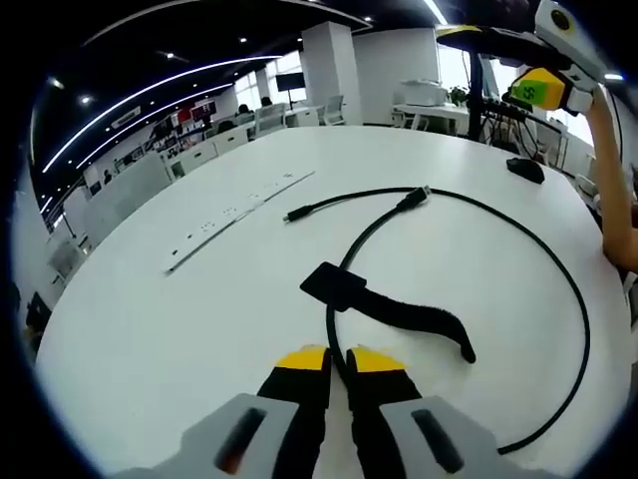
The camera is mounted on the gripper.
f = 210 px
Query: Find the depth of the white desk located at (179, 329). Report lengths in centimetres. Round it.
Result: Somewhere near 14 centimetres.
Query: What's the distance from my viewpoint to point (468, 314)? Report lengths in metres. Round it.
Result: Point (468, 314) sits about 0.13 metres away.
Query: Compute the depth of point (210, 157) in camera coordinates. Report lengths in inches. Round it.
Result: 68 inches from the camera.
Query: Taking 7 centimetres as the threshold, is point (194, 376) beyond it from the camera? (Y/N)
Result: Y
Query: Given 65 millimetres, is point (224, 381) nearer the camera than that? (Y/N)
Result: N
